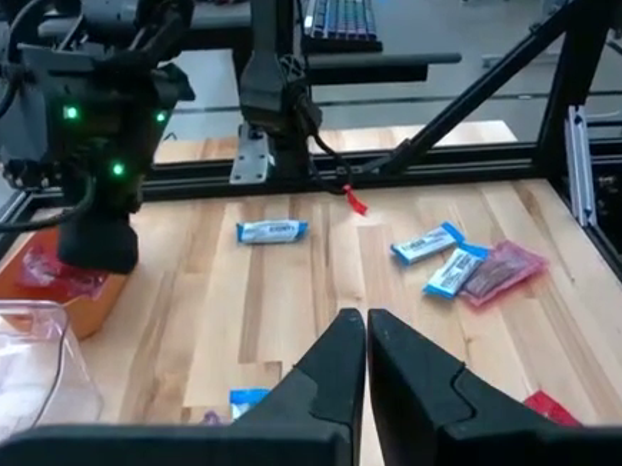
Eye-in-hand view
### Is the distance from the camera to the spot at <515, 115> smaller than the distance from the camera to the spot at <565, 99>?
No

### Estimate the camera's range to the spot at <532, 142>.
68 cm

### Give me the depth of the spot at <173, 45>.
36 cm

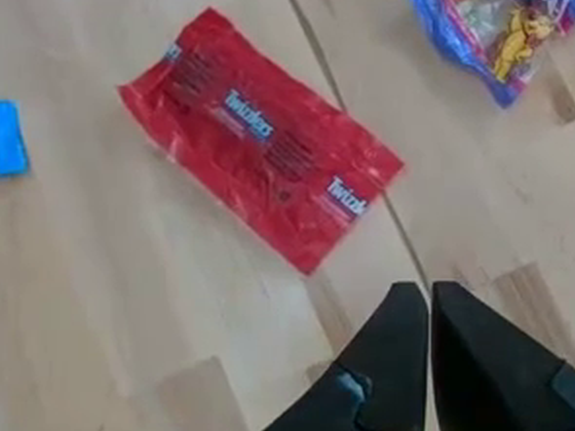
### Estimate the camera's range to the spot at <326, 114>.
26 cm

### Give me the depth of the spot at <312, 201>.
26 cm

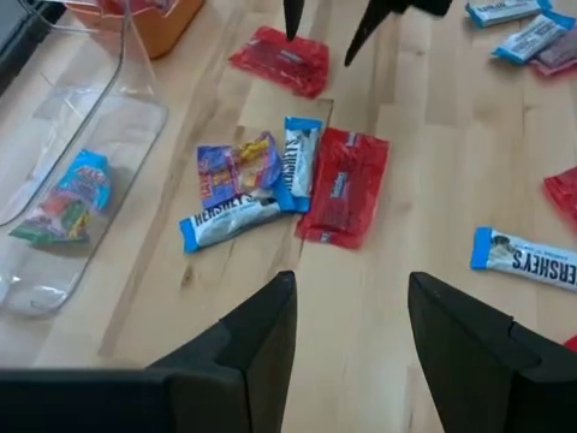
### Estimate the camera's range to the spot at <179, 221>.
33 cm

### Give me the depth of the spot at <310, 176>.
33 cm

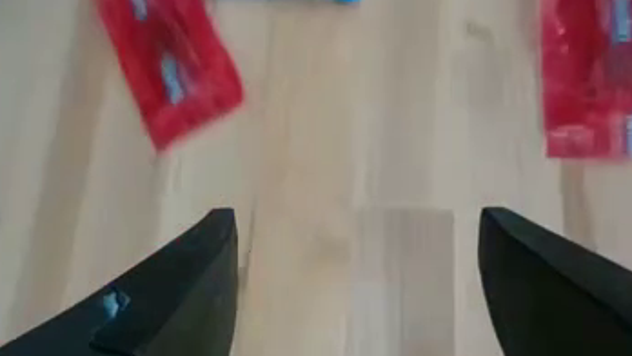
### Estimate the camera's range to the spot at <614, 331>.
7 cm

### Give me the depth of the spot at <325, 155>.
27 cm

